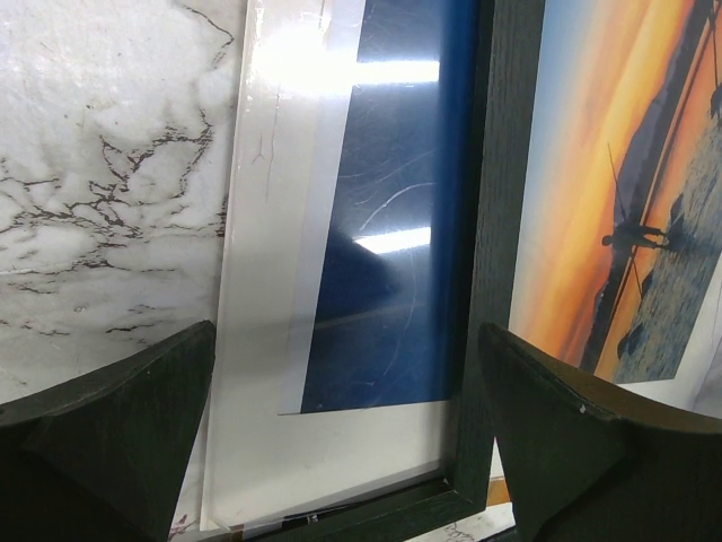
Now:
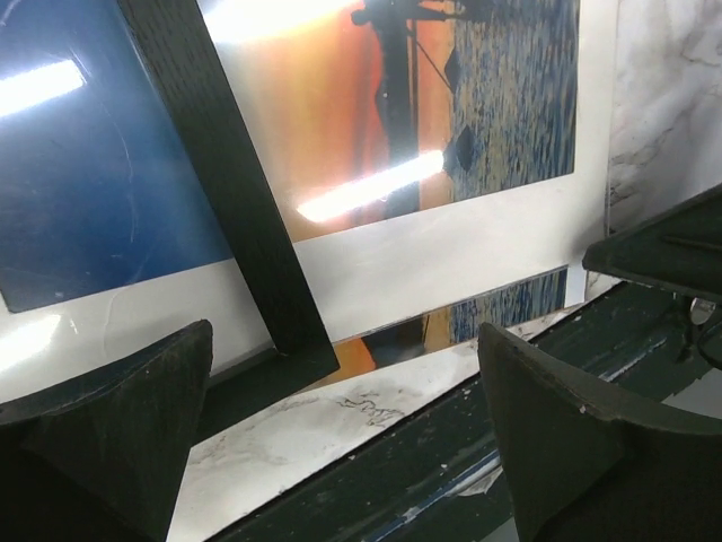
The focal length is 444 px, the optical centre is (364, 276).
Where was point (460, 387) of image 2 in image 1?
hidden
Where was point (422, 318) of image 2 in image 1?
hidden
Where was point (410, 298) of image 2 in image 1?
hidden
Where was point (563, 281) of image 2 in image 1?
hidden
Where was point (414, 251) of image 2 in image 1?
hidden
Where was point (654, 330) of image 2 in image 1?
hidden
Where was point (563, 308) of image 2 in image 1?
hidden
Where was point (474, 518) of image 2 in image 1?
out of view
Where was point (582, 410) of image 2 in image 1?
on the gripper
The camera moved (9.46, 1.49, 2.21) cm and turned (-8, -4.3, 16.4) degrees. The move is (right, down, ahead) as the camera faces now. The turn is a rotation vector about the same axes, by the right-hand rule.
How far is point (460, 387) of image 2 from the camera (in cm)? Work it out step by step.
Same point in image 1: hidden, so can't triangulate
Depth ≈ 25.0 cm
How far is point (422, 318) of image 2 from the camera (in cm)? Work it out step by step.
Same point in image 1: hidden, so can't triangulate
Depth ≈ 22.0 cm
